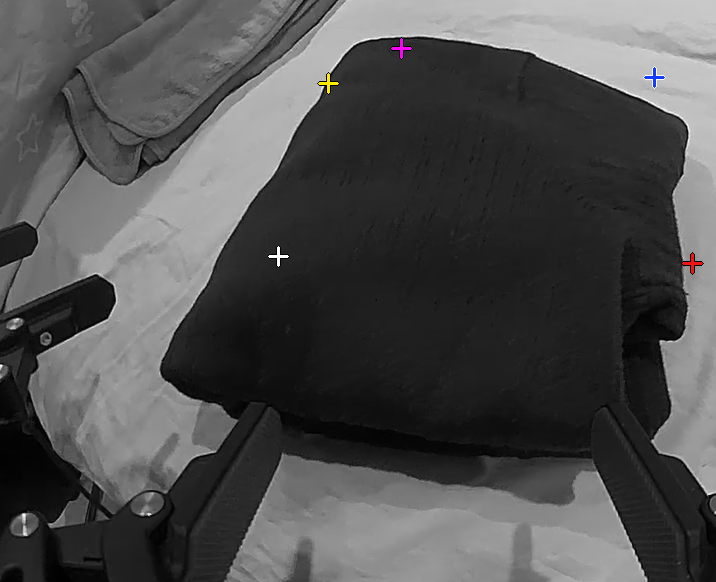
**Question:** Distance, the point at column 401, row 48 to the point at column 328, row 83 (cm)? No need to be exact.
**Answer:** approx 6 cm

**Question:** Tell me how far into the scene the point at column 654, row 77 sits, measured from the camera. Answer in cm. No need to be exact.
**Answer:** 29 cm.

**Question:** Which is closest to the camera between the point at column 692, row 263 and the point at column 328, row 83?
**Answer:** The point at column 692, row 263 is closer to the camera.

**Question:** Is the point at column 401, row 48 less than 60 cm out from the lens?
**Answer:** yes

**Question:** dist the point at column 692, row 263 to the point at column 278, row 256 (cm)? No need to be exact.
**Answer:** ~22 cm

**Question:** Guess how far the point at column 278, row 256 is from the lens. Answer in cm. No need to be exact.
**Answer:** It's 21 cm away.

